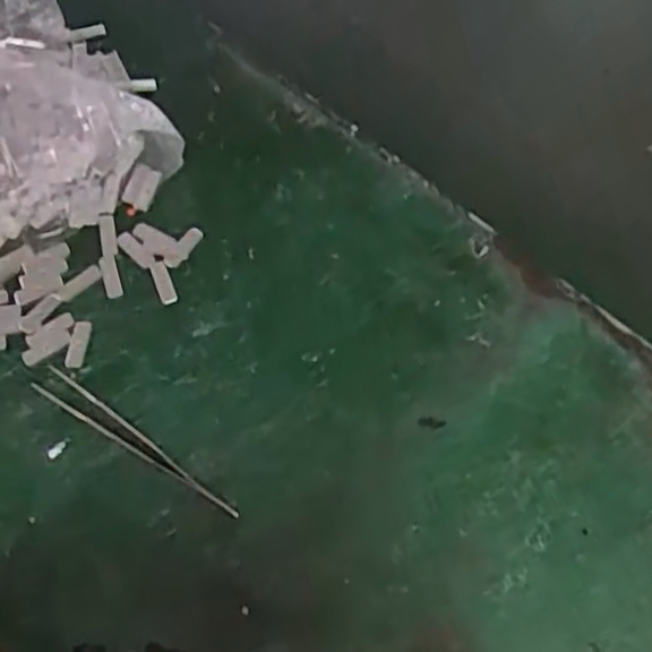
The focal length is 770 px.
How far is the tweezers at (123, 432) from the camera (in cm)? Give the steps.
Opposite edges: (45, 384), (235, 519)
Physical size across the line of sight ≈ 10.8 cm
Apparent size = √((235 − 45)² + (519 − 384)²) = 233 px
Depth = focal length × physical size ÷ apparent size = 770 × 10.8 ÷ 233 = 35.7 cm
